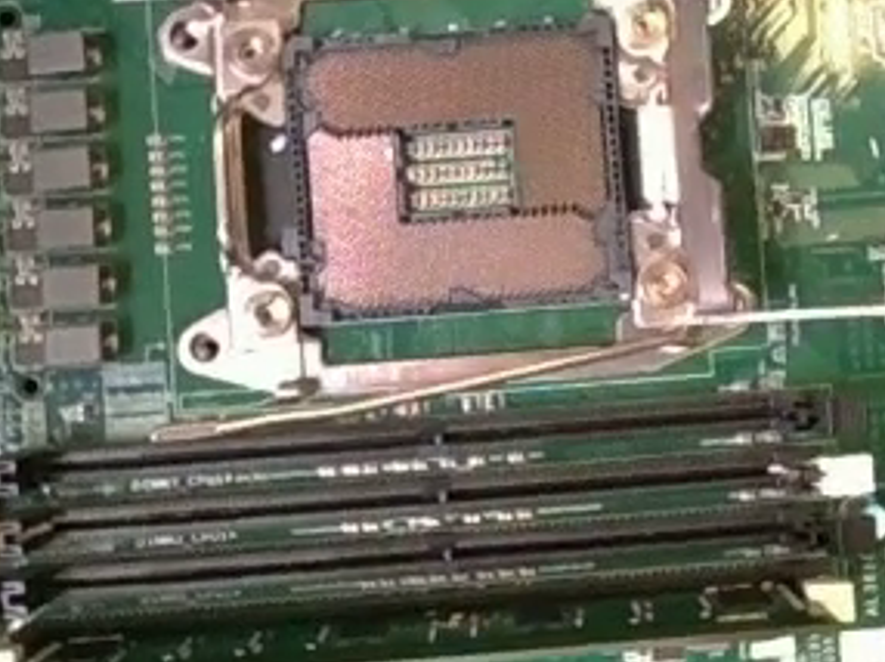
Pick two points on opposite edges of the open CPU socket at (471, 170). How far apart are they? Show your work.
True span ~ 8.5 cm
Endpoints: (218, 190), (702, 152)
Apparent span = sqrt((702 - 218)**2 + (190 - 152)**2) = 485 px
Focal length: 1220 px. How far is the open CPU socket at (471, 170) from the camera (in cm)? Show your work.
Distance from the camera = focal length * true span / apparent span = 1220 * 8.5 / 485 = 21.4 cm
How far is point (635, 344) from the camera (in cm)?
21.7
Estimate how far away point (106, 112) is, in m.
0.220
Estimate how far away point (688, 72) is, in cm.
21.3
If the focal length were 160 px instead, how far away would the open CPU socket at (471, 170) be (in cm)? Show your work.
Distance from the camera = focal length * true span / apparent span = 160 * 8.5 / 485 = 2.8 cm
